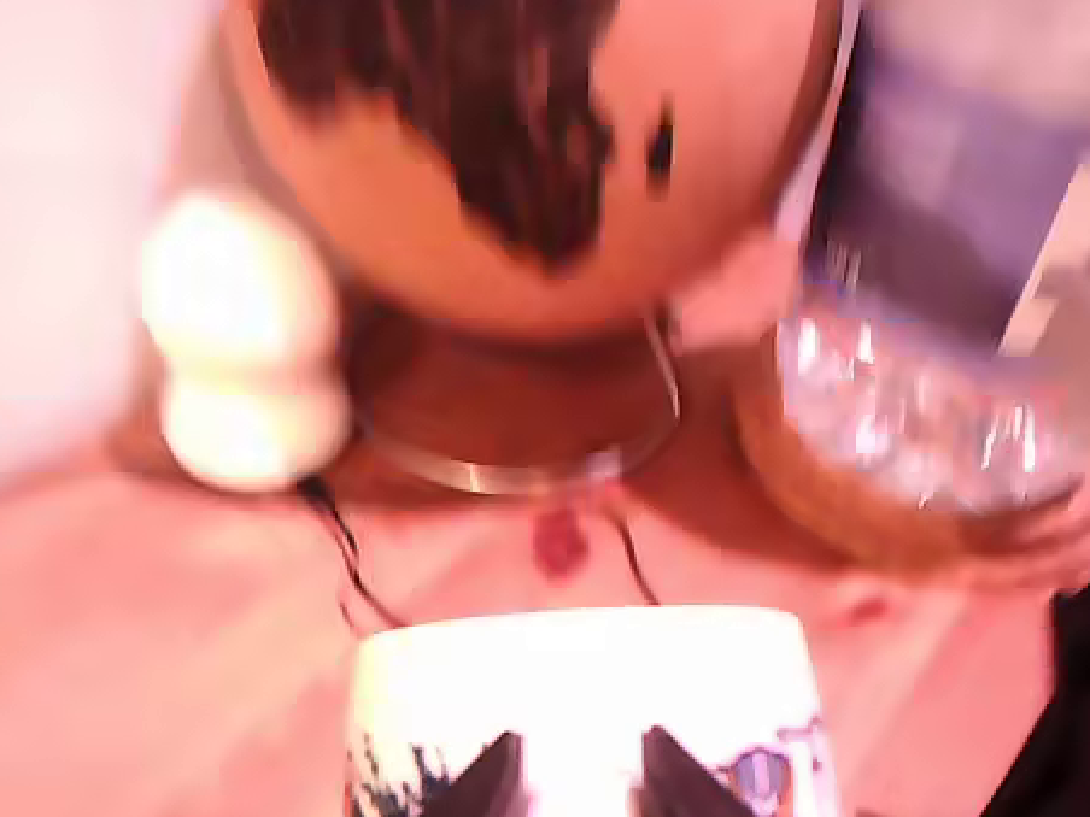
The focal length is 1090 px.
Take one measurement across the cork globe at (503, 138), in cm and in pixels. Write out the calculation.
Actual size ≈ 19.6 cm
Edge pixels: (254, 138), (804, 138)
Apparent size = 804 − 254 = 550 px
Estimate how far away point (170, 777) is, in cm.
37.3
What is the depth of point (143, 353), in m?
0.500
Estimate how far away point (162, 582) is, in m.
0.432
